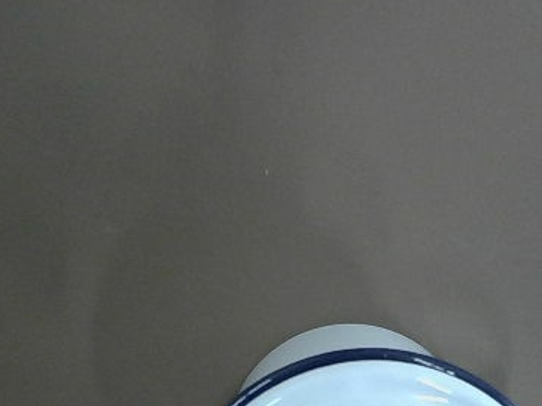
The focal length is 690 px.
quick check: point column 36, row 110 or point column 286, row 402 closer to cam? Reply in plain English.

Point column 286, row 402 is in front.

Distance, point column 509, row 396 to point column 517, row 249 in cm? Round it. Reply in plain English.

Somewhere around 6 cm.

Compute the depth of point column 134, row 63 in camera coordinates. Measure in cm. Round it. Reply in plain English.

Maybe 29 cm.

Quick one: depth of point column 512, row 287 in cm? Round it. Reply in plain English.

About 28 cm.

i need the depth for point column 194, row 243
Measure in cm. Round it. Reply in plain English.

Approximately 28 cm.

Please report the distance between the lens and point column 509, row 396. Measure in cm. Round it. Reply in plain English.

Looks like 27 cm.

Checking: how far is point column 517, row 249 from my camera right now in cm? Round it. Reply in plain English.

28 cm or so.

